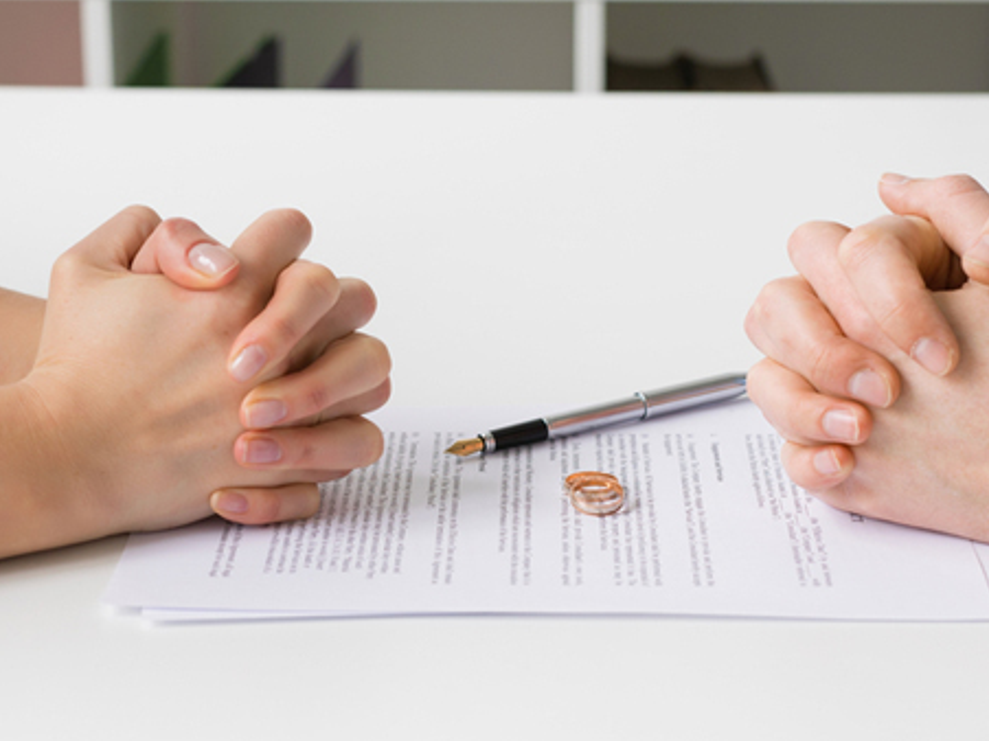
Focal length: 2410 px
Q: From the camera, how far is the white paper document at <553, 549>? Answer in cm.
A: 75.7
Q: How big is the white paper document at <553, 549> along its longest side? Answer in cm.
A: 26.6
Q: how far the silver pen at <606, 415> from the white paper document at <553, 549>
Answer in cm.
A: 9.7
